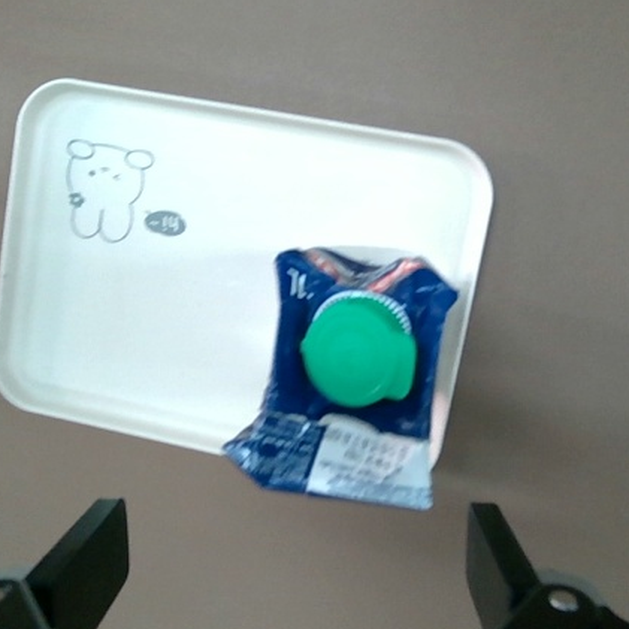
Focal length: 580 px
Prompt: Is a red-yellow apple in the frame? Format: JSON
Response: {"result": false}

